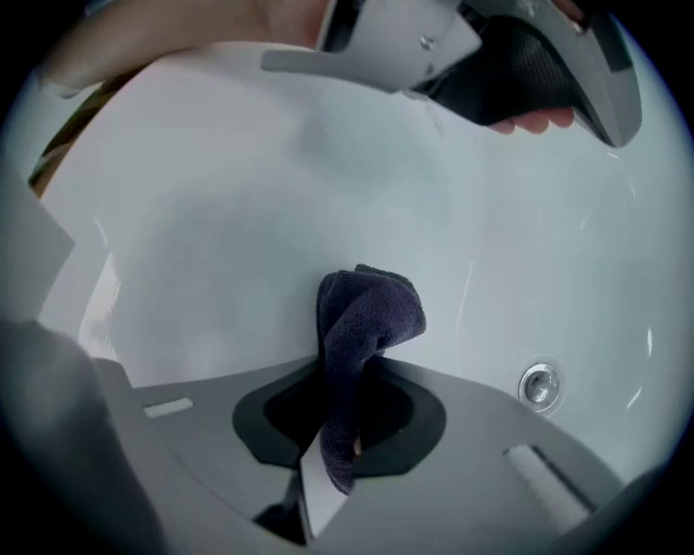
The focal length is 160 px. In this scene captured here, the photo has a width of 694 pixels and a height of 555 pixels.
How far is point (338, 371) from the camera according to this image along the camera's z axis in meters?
0.085

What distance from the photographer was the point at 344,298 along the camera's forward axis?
0.099m

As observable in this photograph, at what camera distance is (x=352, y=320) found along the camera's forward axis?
0.089m

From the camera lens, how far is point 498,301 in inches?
8.44

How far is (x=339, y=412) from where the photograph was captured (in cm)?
8.4

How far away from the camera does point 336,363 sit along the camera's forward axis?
0.085m

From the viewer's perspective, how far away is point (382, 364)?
8.5cm

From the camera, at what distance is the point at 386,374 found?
0.074 meters

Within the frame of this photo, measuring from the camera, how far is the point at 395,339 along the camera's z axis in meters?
0.093
